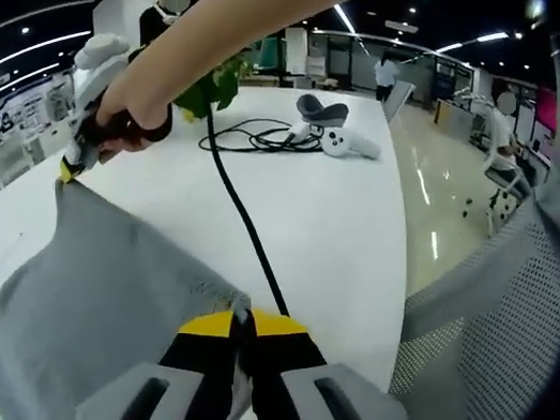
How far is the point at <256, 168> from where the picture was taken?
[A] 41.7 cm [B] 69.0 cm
[A]
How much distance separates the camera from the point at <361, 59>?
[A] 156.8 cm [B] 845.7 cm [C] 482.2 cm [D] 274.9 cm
[C]
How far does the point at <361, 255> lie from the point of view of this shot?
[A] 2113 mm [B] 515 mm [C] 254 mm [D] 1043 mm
[C]
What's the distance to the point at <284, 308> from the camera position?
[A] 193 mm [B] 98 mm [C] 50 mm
[A]
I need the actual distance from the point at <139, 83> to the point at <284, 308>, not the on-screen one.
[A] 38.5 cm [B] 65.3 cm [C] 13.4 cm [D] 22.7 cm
[D]
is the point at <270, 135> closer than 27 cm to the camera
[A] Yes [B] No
[B]
